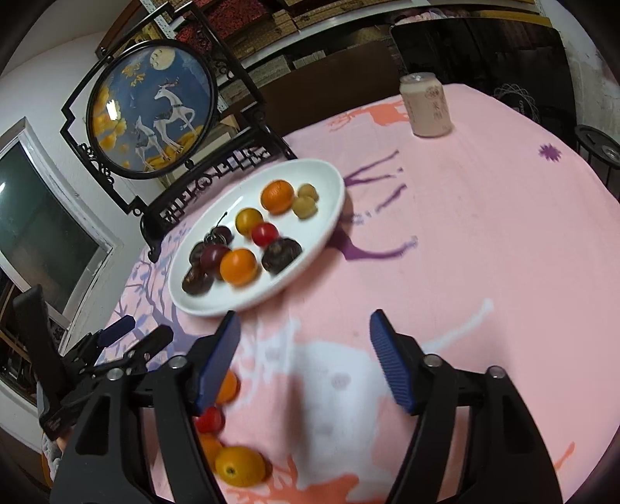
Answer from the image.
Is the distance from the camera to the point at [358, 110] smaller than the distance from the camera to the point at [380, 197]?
no
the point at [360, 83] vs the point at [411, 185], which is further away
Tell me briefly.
The point at [360, 83] lies farther out.
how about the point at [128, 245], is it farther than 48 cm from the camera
yes
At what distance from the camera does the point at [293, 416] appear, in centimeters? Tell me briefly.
Maybe 14.1 cm.
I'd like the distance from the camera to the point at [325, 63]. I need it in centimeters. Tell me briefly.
The depth is 80.5 cm.
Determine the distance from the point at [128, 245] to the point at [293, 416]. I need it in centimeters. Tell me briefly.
About 143.8 cm.
